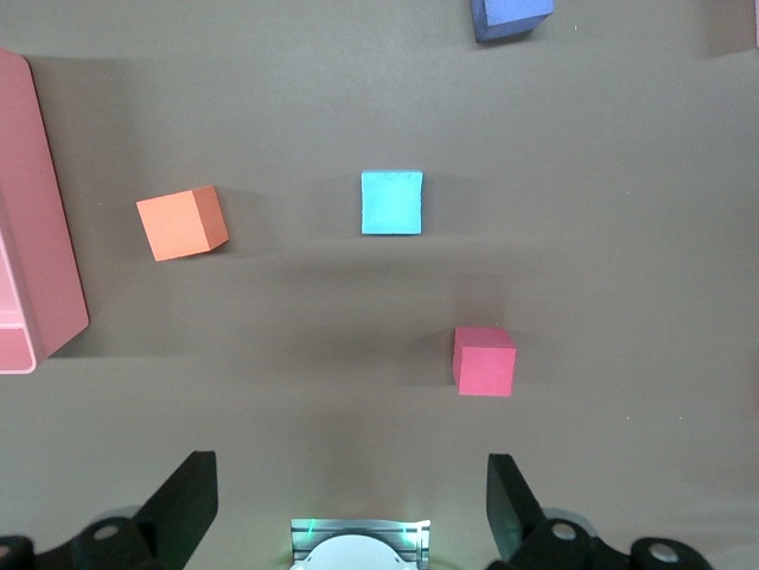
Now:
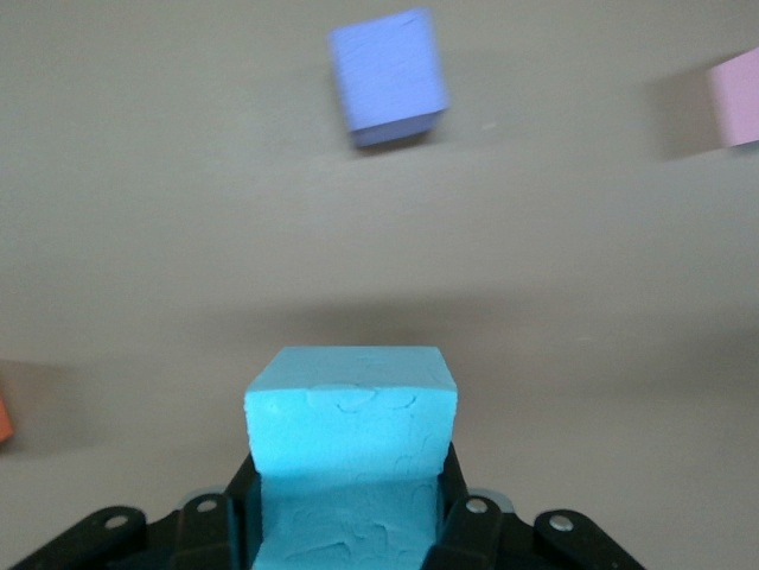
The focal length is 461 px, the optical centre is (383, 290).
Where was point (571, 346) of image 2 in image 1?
[616, 197]
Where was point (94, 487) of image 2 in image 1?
[279, 279]
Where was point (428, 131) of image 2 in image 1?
[532, 30]
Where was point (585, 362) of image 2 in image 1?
[624, 210]
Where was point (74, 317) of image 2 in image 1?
[273, 158]
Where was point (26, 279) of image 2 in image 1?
[243, 129]
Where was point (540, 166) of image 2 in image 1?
[610, 60]
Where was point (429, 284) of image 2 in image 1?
[520, 146]
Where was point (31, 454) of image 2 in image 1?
[240, 253]
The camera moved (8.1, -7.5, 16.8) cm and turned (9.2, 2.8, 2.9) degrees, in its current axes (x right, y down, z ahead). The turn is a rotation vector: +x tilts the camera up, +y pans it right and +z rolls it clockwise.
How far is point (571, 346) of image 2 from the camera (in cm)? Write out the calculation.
In image 1: (616, 197)
Lens distortion: small
Without the rotation = (616, 197) rotated by (-9.2, -2.8, -2.9) degrees = (581, 263)
Disparity in y = 263 - 346 = -83 px
Pixels from centre = 263 - 290 = -27 px
Depth = (focal length × move down - pixels from centre × move ahead) / disparity = (461 × (-7.5) - (-27) × 16.8) / (-83) = (-3457.5 - (-453.6)) / (-83) = -3003.9 / (-83) = 36.2 cm
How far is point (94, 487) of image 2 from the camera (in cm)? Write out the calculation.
In image 1: (279, 279)
Lens distortion: small
Without the rotation = (279, 279) rotated by (-9.2, -2.8, -2.9) degrees = (255, 360)
Disparity in x = 255 - 94 = 161 px
Pixels from centre = 255 - 383 = -128 px
Depth = (focal length × move right - pixels from centre × move ahead) / disparity = (461 × 8.1 - (-128) × 16.8) / 161 = (3734.1 - (-2150.4)) / 161 = 5884.5 / 161 = 36.5 cm
